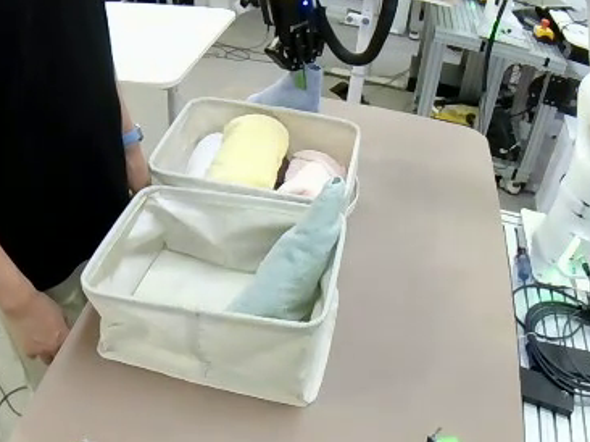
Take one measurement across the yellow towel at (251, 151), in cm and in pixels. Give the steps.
True size ≈ 9.3 cm
Edge pixels: (223, 141), (280, 162)
Apparent size = √((280 − 223)² + (162 − 141)²) = 61 px
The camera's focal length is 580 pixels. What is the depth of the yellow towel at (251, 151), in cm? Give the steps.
Distance from the camera = focal length × true size ÷ apparent size = 580 × 9.3 ÷ 61 = 88.4 cm
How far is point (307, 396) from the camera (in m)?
0.675
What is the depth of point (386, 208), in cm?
96.3
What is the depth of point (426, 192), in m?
1.009
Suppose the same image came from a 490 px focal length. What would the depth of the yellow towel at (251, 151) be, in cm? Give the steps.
Distance from the camera = focal length × true size ÷ apparent size = 490 × 9.3 ÷ 61 = 74.7 cm
